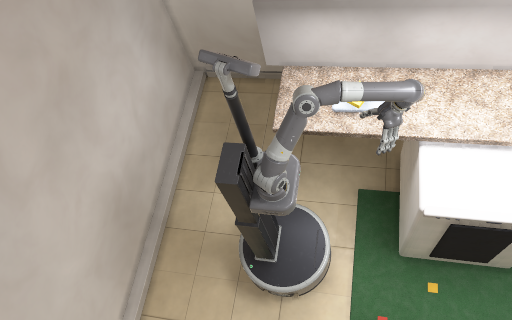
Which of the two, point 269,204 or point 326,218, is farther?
point 326,218

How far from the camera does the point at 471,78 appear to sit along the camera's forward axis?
2.295 m

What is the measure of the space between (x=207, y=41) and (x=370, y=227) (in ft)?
6.365

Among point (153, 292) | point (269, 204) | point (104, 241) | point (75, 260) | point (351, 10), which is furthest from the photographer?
point (153, 292)

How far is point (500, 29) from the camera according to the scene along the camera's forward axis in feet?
6.736

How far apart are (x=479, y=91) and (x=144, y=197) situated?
7.419ft

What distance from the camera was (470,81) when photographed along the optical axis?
228.8cm

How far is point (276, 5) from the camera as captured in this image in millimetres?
2153

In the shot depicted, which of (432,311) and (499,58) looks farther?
(432,311)

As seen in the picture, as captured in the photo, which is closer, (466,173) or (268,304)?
(466,173)

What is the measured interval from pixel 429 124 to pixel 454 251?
830mm

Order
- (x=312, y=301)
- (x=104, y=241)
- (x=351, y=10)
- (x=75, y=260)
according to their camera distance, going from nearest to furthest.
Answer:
(x=351, y=10)
(x=75, y=260)
(x=104, y=241)
(x=312, y=301)

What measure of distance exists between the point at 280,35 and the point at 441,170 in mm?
1114

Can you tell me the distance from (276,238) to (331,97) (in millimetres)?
1357

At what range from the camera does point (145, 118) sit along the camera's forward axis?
3.028 m

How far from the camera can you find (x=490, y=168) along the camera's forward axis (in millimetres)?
2137

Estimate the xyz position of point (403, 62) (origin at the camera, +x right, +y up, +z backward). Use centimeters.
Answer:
(82.2, 54.4, -236.6)

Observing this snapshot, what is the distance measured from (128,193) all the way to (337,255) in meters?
1.488

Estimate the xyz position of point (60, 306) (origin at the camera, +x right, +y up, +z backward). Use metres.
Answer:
(-1.044, -0.782, -2.265)

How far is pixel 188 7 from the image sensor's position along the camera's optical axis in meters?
3.170

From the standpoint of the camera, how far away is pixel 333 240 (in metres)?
2.973

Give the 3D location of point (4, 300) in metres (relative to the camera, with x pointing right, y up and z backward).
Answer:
(-1.120, -0.626, -1.890)

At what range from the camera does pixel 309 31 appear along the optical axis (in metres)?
2.275
